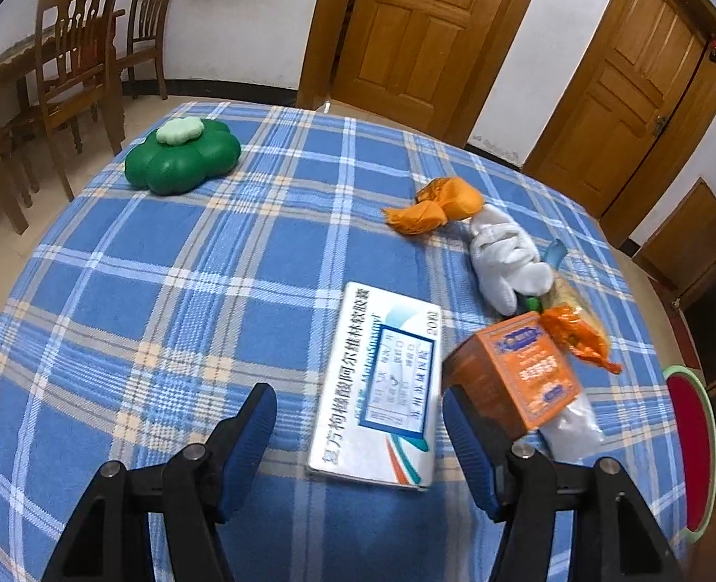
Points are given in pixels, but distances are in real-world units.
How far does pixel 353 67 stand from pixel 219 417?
6.840 ft

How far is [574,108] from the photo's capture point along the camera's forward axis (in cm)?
131.1

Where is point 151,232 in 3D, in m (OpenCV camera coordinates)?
(-0.132, -0.039, 0.168)

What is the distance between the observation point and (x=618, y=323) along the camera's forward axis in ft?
0.728

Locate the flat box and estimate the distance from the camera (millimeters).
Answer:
[383, 386], 123 millimeters

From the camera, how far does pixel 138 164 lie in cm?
17.7

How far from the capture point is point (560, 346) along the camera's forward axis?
126mm

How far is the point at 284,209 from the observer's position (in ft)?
0.672

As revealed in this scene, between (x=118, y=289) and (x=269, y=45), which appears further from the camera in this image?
(x=269, y=45)

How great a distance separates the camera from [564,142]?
4.925ft

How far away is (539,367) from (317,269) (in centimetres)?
12.6

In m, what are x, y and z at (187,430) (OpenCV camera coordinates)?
(-0.073, 0.058, 0.110)

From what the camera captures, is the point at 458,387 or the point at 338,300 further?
the point at 338,300

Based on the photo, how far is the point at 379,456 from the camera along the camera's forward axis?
10.6 centimetres

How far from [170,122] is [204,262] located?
0.431ft

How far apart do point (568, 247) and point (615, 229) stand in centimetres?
212.1

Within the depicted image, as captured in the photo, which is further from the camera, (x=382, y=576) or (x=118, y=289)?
(x=118, y=289)

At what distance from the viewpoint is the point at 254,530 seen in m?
0.092
